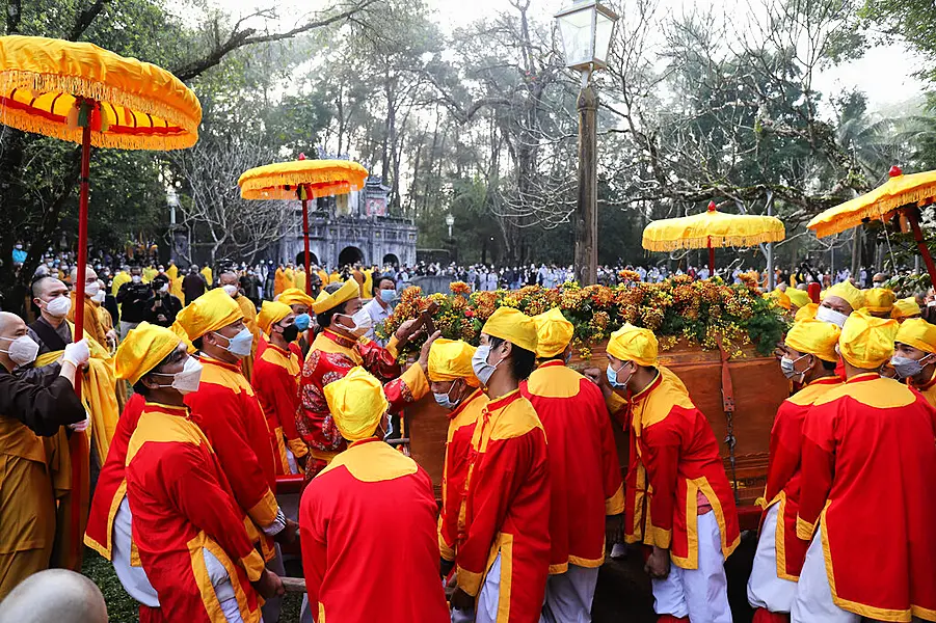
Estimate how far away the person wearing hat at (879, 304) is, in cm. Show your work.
Edges: (863, 304), (894, 304)
True size ~ 28.5 cm
Apparent size = 894 - 863 = 31 px
Focal length ~ 670 px
Depth = focal length * true size / apparent size = 670 * 28.5 / 31 = 616.0 cm
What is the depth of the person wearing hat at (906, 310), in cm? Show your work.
Edges: (895, 317), (921, 312)
True size ~ 25.3 cm
Apparent size = sqrt((921 - 895)**2 + (317 - 312)**2) = 26 px
Depth = focal length * true size / apparent size = 670 * 25.3 / 26 = 652.0 cm
